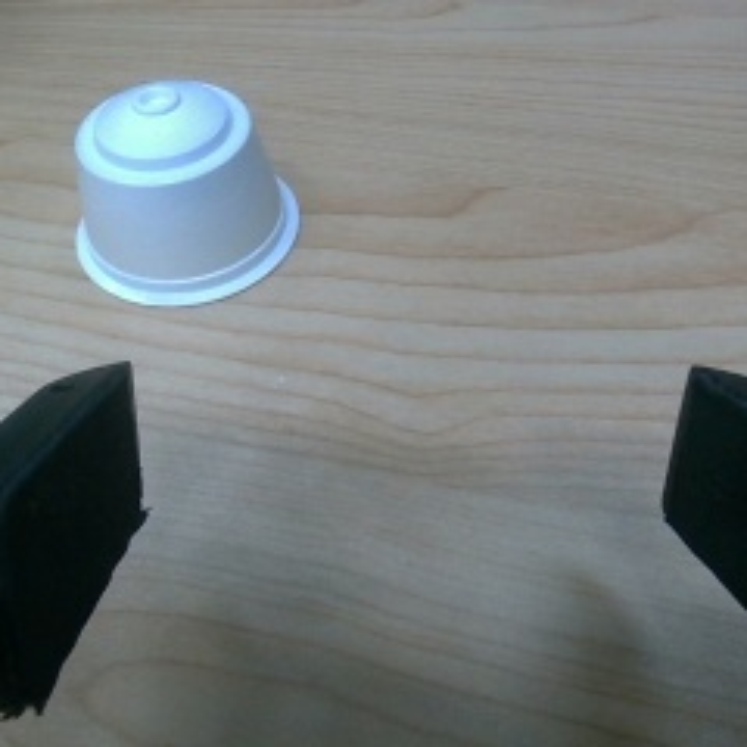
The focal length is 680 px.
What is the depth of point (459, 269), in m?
0.155
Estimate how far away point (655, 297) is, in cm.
14.8
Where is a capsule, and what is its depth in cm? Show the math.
Location: (182, 188)
Opposite edges: (186, 82), (186, 303)
Size in the image = 303 - 82 = 221 px
True size ~ 4.6 cm
Depth = focal length * true size / size in the image = 680 * 4.6 / 221 = 14.2 cm
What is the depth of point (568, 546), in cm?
11.6
